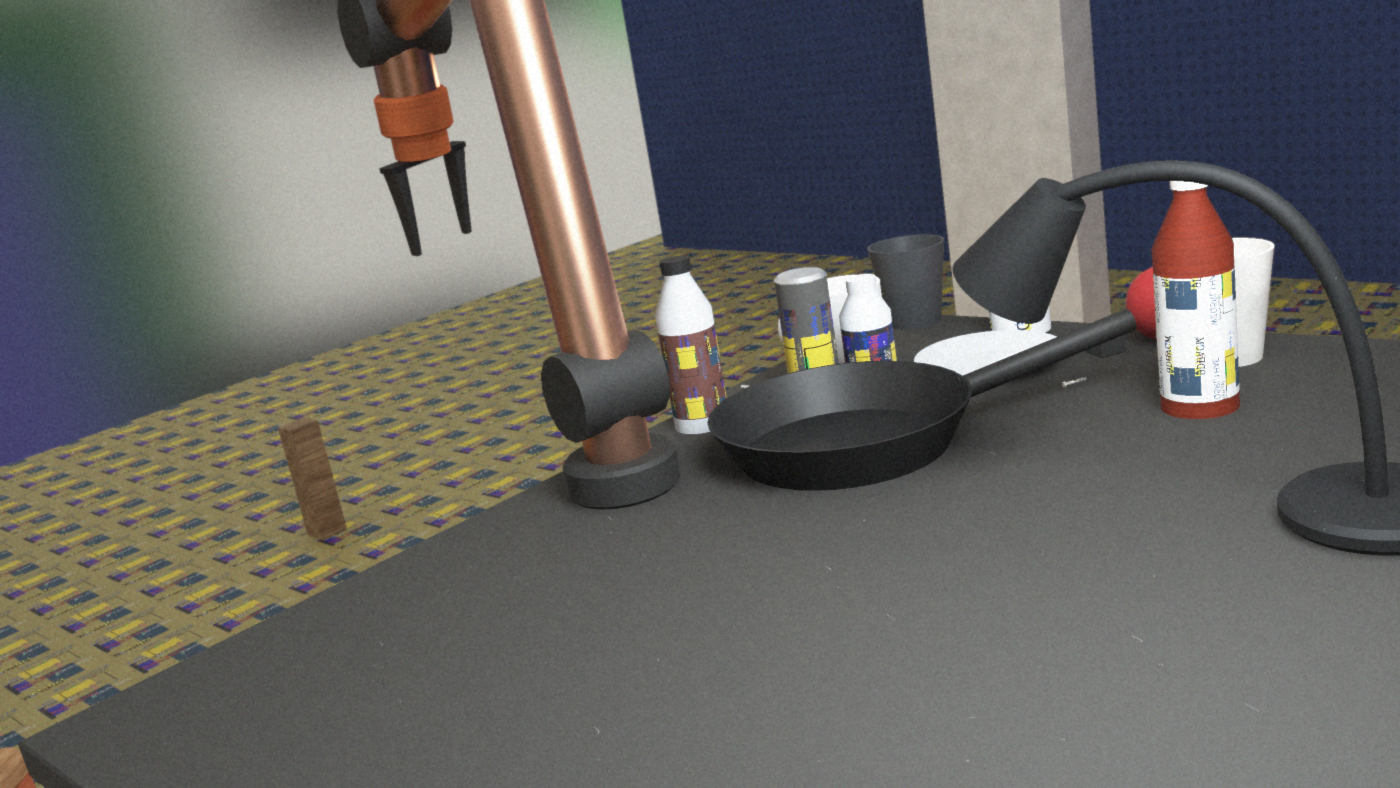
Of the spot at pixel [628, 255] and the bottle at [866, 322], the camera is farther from the spot at pixel [628, 255].
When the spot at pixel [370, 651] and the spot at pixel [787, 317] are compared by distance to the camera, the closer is the spot at pixel [370, 651].
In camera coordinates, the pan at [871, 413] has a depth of 1.23 m.
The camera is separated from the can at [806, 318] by 1.26 m.
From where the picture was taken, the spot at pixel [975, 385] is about 1.16 m away.
